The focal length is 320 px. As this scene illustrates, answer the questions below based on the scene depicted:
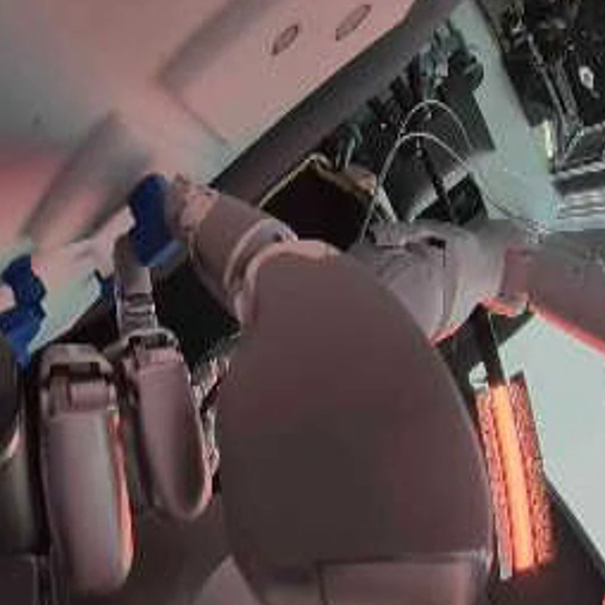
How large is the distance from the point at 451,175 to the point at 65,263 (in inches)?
58.36

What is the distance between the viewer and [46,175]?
0.073m

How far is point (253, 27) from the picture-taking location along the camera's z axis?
0.284 feet

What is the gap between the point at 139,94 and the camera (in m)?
0.082

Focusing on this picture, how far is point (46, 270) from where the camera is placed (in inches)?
4.86

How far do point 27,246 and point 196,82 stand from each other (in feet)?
0.274

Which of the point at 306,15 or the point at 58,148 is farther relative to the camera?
the point at 306,15

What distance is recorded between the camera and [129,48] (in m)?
0.064

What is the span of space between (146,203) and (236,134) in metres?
0.076

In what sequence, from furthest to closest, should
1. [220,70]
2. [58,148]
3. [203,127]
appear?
[203,127] > [220,70] > [58,148]

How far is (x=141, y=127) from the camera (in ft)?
0.322

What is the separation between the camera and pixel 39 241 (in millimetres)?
87

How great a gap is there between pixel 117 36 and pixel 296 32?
7.3 centimetres

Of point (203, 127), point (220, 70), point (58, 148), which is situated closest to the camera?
point (58, 148)

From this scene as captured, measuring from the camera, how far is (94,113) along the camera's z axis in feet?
0.234

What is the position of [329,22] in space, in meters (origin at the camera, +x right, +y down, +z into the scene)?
(0.018, -0.096, 0.122)

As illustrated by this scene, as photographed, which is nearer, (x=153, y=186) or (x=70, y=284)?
(x=153, y=186)

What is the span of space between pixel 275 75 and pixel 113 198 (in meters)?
0.086

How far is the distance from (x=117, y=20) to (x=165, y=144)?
0.072m

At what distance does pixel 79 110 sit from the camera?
6.6 cm

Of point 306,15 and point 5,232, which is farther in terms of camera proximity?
point 306,15

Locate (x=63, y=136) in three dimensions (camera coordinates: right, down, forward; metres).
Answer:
(-0.064, -0.039, 0.067)

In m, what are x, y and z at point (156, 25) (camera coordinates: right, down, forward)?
(-0.033, -0.058, 0.065)
